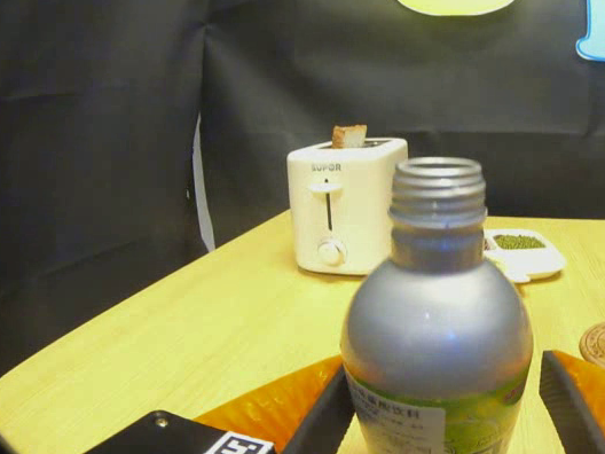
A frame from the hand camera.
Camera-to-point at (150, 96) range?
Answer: I'd say 74.1 cm.
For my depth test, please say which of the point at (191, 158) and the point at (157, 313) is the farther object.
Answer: The point at (191, 158), it's more distant.
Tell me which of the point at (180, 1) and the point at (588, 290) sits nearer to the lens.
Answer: That's the point at (588, 290).
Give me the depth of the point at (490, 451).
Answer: The camera is 9.9 cm from the point at (490, 451).
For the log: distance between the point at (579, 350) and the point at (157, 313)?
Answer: Approximately 41.8 cm.
